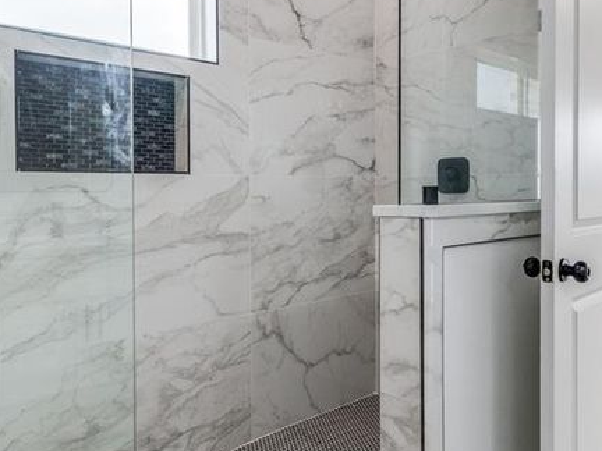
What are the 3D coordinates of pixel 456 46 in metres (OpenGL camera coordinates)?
(0.60, 0.69, -2.02)

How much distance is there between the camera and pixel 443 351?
138 centimetres

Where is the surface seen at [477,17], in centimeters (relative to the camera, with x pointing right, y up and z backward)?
(66, 79, -198)

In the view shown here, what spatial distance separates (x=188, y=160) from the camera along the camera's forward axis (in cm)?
208

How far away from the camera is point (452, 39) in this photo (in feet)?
6.69

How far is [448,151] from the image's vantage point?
6.73 feet

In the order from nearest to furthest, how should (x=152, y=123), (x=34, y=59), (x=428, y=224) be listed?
(x=428, y=224) < (x=34, y=59) < (x=152, y=123)

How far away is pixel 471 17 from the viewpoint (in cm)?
199

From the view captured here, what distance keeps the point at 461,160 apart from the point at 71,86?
1.38 meters

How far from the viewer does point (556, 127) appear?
1.30m

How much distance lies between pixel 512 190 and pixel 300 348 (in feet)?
3.92

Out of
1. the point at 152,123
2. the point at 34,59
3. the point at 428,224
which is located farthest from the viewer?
the point at 152,123

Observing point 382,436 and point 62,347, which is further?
point 62,347

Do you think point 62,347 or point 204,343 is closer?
point 62,347

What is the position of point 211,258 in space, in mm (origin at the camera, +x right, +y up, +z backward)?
(-358, -126, -2177)

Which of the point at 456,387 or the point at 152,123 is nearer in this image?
the point at 456,387

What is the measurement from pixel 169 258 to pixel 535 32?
1560 mm

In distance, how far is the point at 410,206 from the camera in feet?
4.38

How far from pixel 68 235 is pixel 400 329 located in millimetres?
1105

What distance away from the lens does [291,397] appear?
248 centimetres

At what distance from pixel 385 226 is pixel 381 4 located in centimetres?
172

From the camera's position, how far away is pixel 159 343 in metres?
2.04

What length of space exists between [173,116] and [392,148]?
118 cm
